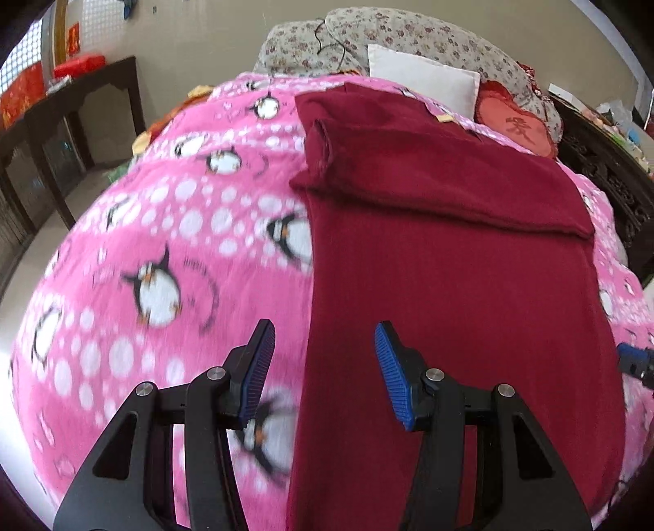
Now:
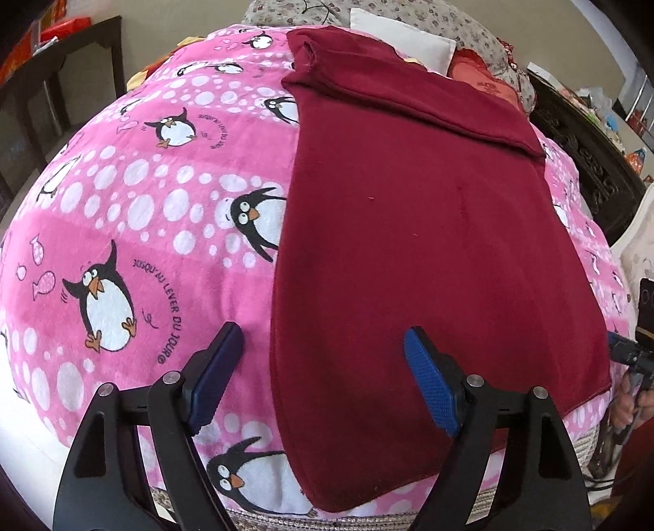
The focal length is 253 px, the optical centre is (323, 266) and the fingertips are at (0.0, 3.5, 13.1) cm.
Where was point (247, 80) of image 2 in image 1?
[245, 184]
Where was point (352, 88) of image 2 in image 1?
[379, 191]
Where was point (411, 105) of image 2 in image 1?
[454, 203]
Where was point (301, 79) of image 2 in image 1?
[314, 184]
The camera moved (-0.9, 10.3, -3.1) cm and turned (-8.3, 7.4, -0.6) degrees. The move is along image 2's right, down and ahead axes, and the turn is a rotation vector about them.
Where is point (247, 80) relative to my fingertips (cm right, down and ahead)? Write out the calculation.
Match in image 1: (245, 184)
Lens distortion: too large to triangulate
Depth: about 20.9 cm
Right of the camera: about -8.2 cm
Down from the camera: about -20.1 cm
From the fingertips = (right, down, depth) - fingertips = (-8.2, -20.1, 20.9) - (0.0, 3.5, 13.1) = (-8.2, -23.6, 7.8) cm
Would closing now pinch that exact spot? no
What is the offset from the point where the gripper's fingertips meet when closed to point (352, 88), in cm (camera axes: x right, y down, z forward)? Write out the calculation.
Match in image 1: (379, 191)
Lens distortion: too large to triangulate
Depth: about 22.1 cm
Right of the camera: about 3.2 cm
Down from the camera: about -19.2 cm
From the fingertips = (right, down, depth) - fingertips = (3.2, -19.2, 22.1) - (0.0, 3.5, 13.1) = (3.2, -22.7, 9.0) cm
Would closing now pinch that exact spot? no
